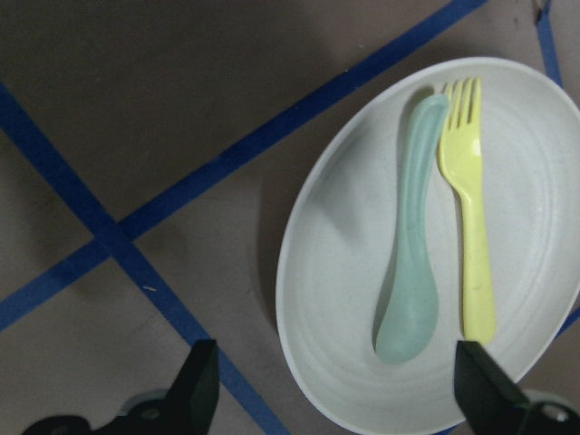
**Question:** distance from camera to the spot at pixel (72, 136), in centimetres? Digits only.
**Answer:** 18.1

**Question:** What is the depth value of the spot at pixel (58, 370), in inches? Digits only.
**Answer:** 8.1

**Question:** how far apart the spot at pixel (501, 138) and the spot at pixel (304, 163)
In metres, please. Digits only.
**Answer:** 0.116

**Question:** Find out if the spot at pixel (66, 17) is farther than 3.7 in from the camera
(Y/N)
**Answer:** Y

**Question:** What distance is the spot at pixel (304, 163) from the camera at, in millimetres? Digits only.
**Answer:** 221

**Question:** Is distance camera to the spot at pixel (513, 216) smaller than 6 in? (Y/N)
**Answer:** N

